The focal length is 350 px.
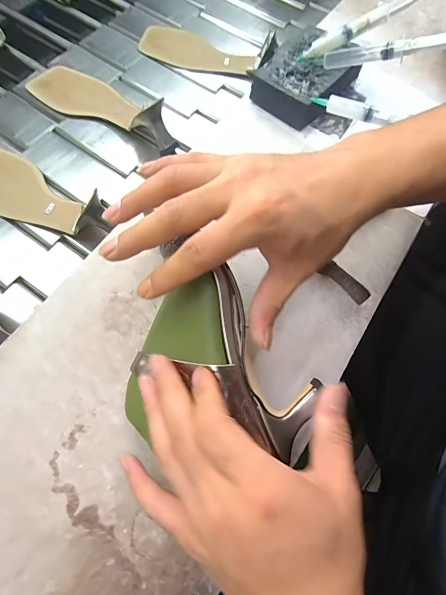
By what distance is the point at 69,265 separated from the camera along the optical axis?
39.0 cm

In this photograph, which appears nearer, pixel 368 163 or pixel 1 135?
pixel 368 163

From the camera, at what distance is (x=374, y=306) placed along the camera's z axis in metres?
0.334

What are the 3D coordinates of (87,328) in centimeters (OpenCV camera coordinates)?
(-11.7, 2.6, 30.5)

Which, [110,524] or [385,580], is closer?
[110,524]

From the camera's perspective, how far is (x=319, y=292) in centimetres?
33.1

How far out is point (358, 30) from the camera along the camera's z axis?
15.61 inches

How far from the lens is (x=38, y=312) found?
12.09 inches

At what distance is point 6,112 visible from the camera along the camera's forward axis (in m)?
0.470

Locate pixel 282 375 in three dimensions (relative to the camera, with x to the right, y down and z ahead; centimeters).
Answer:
(5.1, 6.7, 30.3)

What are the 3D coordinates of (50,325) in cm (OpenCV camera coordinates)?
(-14.8, 2.4, 30.3)

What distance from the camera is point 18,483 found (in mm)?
254

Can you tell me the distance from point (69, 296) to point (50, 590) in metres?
0.211

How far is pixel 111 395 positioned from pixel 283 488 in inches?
6.39

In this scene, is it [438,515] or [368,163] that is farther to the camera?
[438,515]

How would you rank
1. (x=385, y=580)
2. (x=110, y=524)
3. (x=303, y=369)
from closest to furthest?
(x=110, y=524)
(x=303, y=369)
(x=385, y=580)

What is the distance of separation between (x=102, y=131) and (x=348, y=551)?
0.505 m

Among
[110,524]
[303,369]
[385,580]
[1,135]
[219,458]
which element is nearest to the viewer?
[219,458]

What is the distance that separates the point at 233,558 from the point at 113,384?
15.7cm

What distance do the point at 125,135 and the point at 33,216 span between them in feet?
0.529

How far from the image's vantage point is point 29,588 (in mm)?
232

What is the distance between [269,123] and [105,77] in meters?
0.266

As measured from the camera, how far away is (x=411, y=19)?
50.8 centimetres
